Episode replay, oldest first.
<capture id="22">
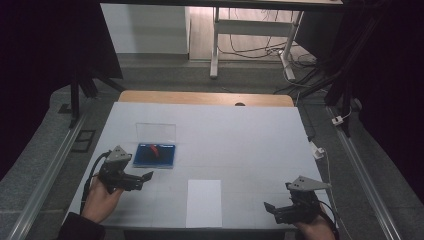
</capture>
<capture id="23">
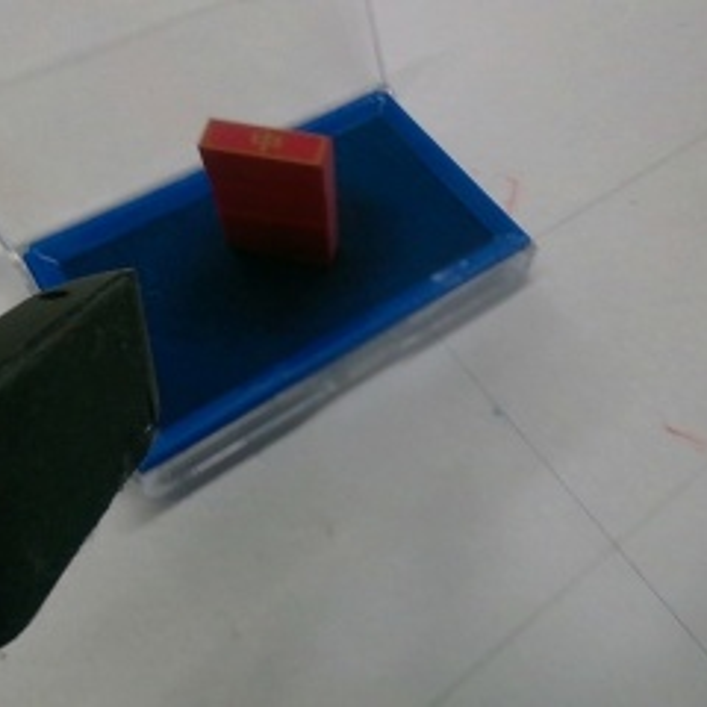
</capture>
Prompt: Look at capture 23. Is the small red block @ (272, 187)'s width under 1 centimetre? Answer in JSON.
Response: {"answer": false}

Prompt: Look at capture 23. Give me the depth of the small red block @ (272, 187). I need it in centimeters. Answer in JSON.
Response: {"answer_cm": 16.9}

